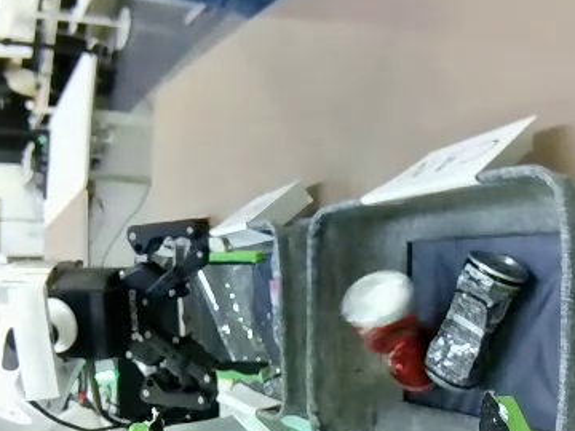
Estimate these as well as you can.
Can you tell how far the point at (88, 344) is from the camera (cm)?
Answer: Around 39.7 centimeters.
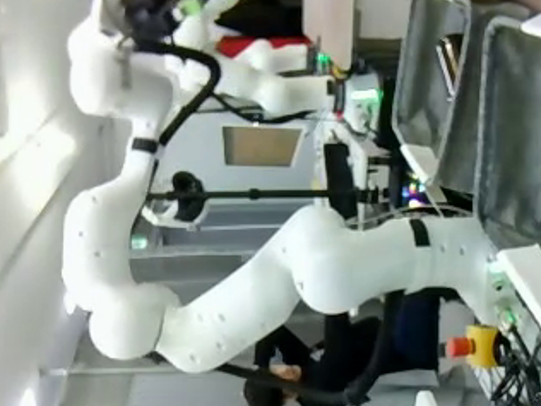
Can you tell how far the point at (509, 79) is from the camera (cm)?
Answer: Around 55.9 centimeters.
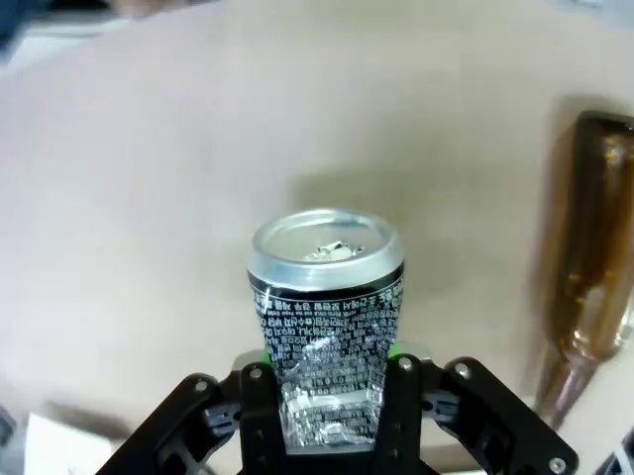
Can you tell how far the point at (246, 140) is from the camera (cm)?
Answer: Around 14.9 centimeters.
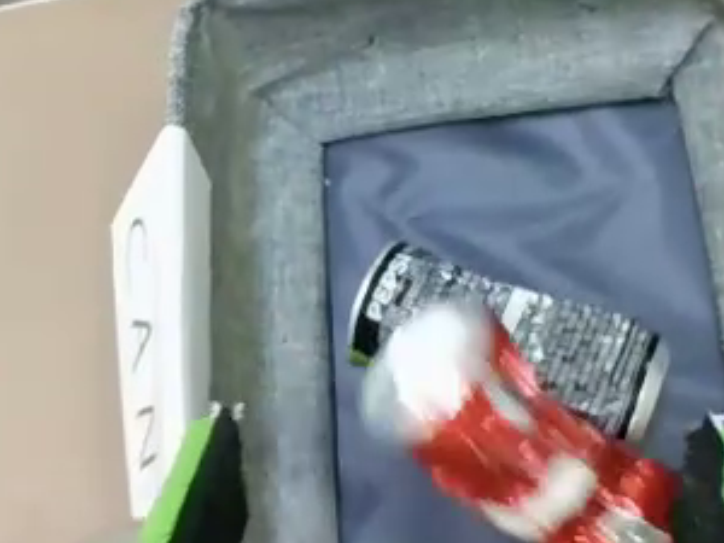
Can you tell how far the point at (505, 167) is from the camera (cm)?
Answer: Around 35.6 centimeters.
